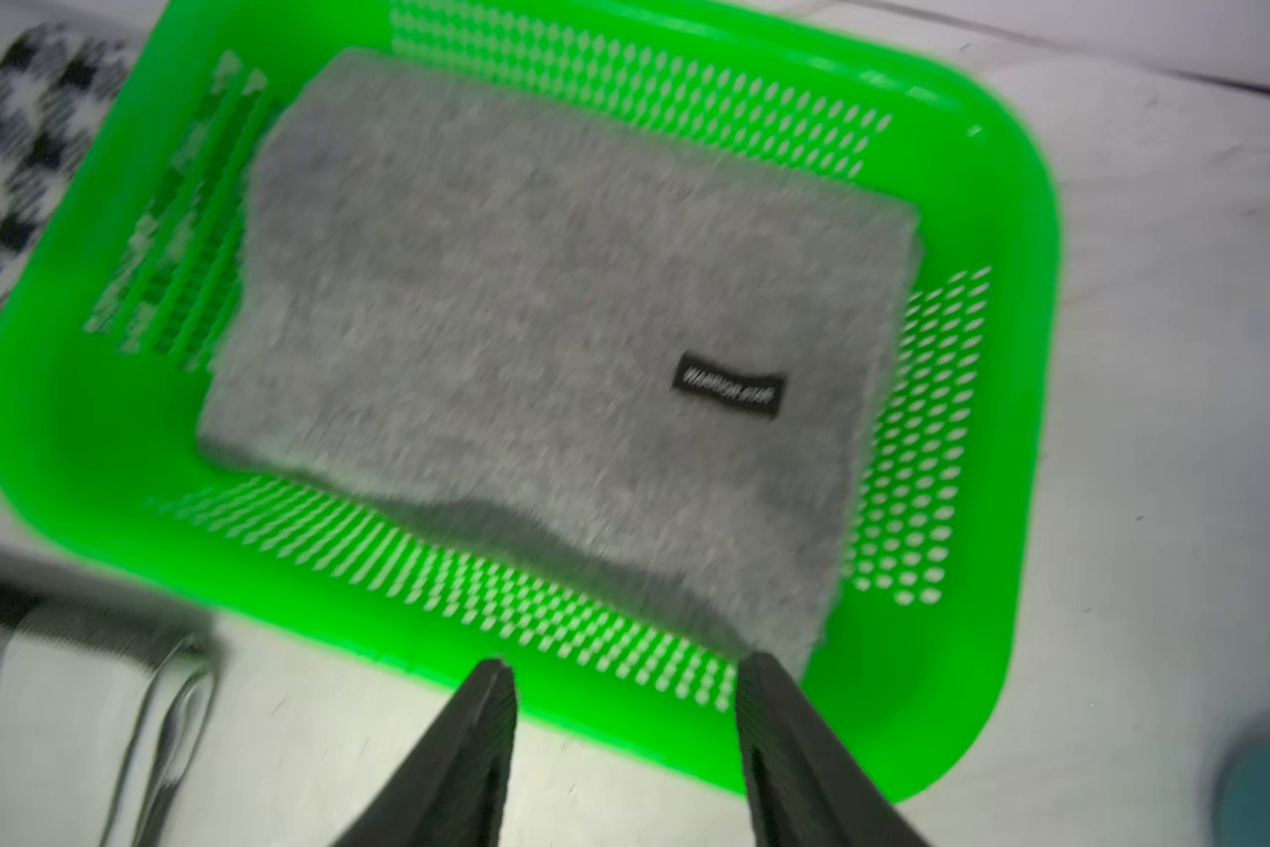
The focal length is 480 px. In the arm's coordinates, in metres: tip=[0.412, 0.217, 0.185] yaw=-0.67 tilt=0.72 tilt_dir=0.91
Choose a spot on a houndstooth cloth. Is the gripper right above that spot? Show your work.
Houndstooth cloth: pixel (53, 84)
Going straight down, the gripper lands at: (623, 616)
Error right in the image ~ -0.297 m
Error up in the image ~ 0.236 m
Image right, in the arm's axes = (cos(yaw), sin(yaw)) = (cos(-0.67), sin(-0.67)) = (0.784, -0.621)
Image up, in the arm's axes = (-sin(yaw), cos(yaw)) = (0.621, 0.784)
Move = error right * image right + error up * image up = -0.297 * (0.784, -0.621) + 0.236 * (0.621, 0.784) = (-0.086, 0.369) m
Target = tip + move = (0.412, 0.217) + (-0.086, 0.369) = (0.326, 0.586) m
Length of the move = sqrt((-0.086)**2 + 0.369**2) = 0.379 m
Lined up (within 0.02 m)? 0.379 >= 0.02, so no
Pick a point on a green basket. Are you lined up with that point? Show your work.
Green basket: pixel (794, 96)
Going straight down, the gripper lands at: (623, 616)
Error right in the image ~ 0.073 m
Error up in the image ~ 0.206 m
Image right, in the arm's axes = (cos(yaw), sin(yaw)) = (cos(-0.67), sin(-0.67)) = (0.784, -0.621)
Image up, in the arm's axes = (-sin(yaw), cos(yaw)) = (0.621, 0.784)
Move = error right * image right + error up * image up = 0.073 * (0.784, -0.621) + 0.206 * (0.621, 0.784) = (0.185, 0.116) m
Target = tip + move = (0.412, 0.217) + (0.185, 0.116) = (0.597, 0.333) m
Length of the move = sqrt(0.185**2 + 0.116**2) = 0.218 m
Lined up (within 0.02 m)? 0.218 >= 0.02, so no
